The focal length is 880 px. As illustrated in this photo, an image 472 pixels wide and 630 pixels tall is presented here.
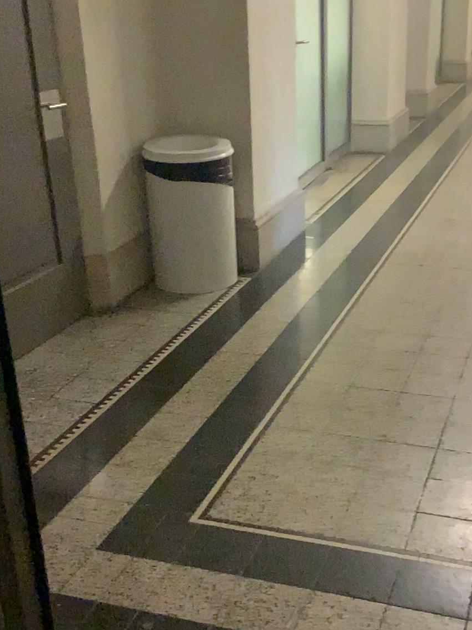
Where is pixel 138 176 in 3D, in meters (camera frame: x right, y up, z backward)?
(-0.49, 0.69, -4.50)

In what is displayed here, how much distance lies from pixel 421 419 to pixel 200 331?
4.16 feet

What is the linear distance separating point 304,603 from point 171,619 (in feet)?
1.12

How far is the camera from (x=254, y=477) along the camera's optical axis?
283cm

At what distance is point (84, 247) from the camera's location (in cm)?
419

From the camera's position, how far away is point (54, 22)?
3812 millimetres

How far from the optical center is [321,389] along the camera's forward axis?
11.2ft

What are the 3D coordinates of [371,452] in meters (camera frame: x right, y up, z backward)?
(0.46, -0.46, -2.95)

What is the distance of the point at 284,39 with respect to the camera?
4926 mm

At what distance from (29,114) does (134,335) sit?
1052mm

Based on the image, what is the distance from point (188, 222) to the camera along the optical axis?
14.6 feet

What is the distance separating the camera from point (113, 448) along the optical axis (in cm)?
305

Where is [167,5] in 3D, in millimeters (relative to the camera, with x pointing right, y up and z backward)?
(-348, 1575, -4610)

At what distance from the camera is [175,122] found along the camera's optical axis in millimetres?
4797

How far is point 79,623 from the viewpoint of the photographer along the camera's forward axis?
2.22 meters
